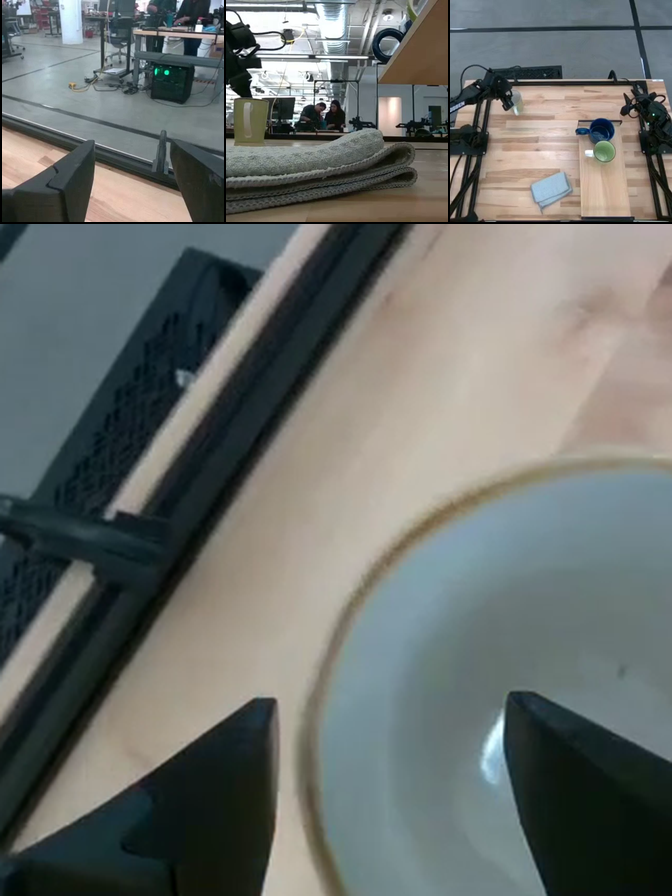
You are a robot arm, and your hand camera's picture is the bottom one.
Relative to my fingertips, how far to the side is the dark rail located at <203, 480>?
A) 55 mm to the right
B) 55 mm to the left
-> B)
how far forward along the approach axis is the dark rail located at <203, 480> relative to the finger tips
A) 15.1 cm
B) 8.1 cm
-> A)
